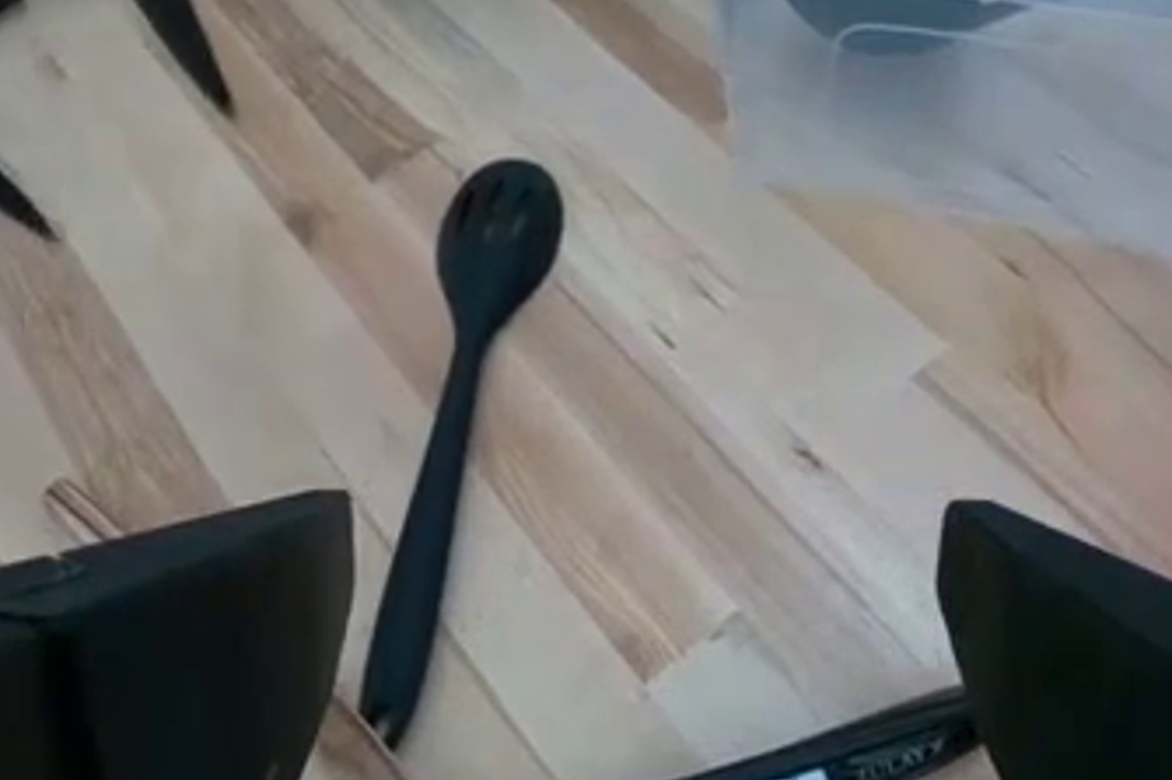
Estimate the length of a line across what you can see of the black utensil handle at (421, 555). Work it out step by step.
True size ≈ 15.8 cm
Opposite edges: (381, 731), (471, 342)
Size in the image = √((471 - 381)² + (731 - 342)²) = 399 px
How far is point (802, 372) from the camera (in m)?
0.451
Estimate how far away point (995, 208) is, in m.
0.467
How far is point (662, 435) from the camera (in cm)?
44.8
